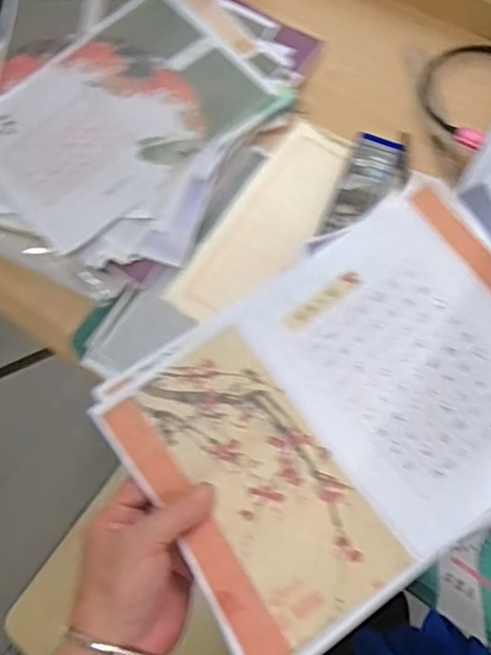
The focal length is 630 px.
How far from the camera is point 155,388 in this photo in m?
0.444

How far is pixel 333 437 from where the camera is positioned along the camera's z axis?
1.411 ft

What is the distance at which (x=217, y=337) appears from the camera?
1.487 feet

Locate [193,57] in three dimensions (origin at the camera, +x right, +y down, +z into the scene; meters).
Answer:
(-0.057, -0.302, 0.706)

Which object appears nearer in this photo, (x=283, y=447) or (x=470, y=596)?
(x=283, y=447)

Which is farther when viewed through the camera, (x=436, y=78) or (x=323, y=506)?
(x=436, y=78)

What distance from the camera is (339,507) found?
1.333ft

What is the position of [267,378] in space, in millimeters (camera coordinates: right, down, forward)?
(16, 35, 441)

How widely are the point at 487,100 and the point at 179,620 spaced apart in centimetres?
59.1

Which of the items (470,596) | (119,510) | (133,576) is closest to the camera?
(133,576)

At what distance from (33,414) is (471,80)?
1084mm

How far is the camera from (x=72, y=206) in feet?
2.219

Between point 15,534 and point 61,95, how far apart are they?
0.980 meters

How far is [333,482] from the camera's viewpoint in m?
0.415

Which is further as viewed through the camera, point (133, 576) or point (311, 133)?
point (311, 133)

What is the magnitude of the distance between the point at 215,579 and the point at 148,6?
635 mm

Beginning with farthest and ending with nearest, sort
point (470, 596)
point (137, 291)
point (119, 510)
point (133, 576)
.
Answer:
point (137, 291)
point (470, 596)
point (119, 510)
point (133, 576)

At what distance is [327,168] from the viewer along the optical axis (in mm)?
693

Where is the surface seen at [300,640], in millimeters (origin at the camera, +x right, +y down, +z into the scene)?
(32, 173, 359)

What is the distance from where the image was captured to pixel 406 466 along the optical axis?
40.9 cm

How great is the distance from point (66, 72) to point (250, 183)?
9.56 inches

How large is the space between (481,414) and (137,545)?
9.20 inches

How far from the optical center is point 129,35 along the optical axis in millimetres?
745
